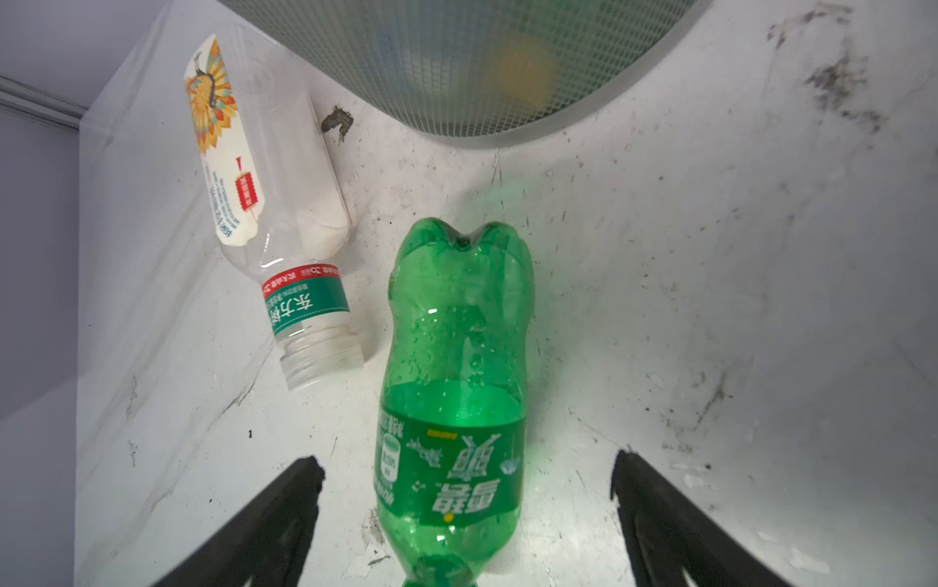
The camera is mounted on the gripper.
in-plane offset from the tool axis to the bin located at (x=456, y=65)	left 0cm, up 10cm
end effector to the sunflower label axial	12cm
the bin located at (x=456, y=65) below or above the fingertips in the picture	above
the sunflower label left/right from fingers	left 13cm
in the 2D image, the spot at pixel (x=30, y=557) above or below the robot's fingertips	below
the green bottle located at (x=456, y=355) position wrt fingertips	left 0cm, up 2cm, forward 3cm
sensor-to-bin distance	11cm
